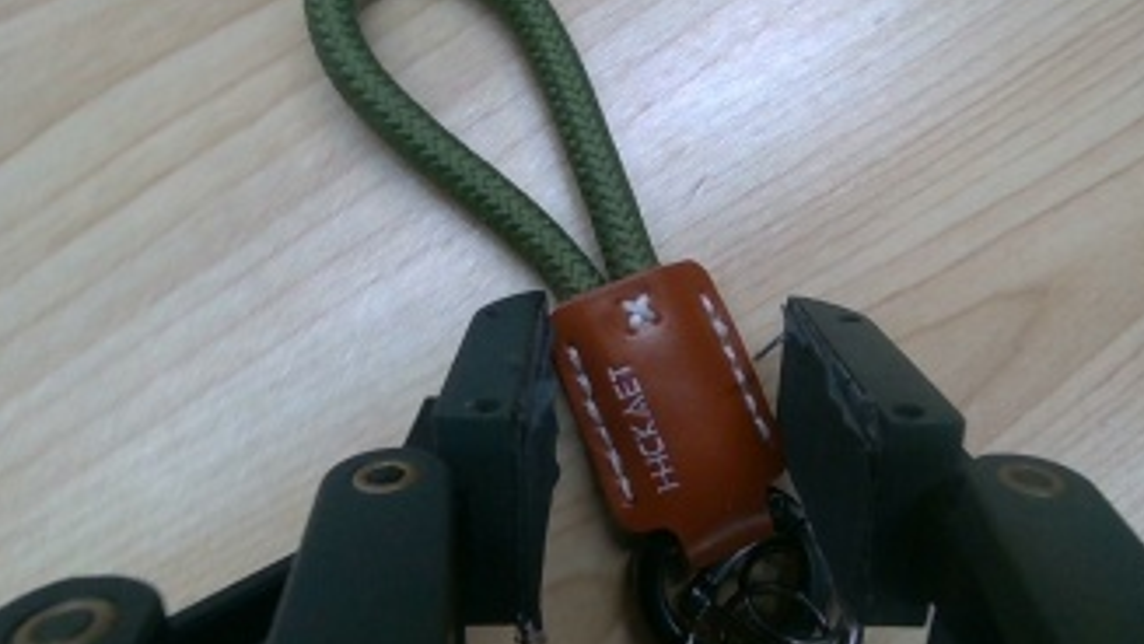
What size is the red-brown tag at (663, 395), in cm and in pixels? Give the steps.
True size ≈ 3.7 cm
Edge pixels: (619, 284), (727, 553)
Size in the image = sqrt((727 - 619)^2 + (553 - 284)^2) = 290 px
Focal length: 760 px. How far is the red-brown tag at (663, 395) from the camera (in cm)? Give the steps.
Depth = focal length * true size / size in the image = 760 * 3.7 / 290 = 9.7 cm
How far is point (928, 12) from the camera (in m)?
0.123
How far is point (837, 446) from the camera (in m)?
0.083
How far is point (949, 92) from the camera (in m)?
0.122
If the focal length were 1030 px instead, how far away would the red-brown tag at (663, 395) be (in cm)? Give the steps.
Depth = focal length * true size / size in the image = 1030 * 3.7 / 290 = 13.1 cm
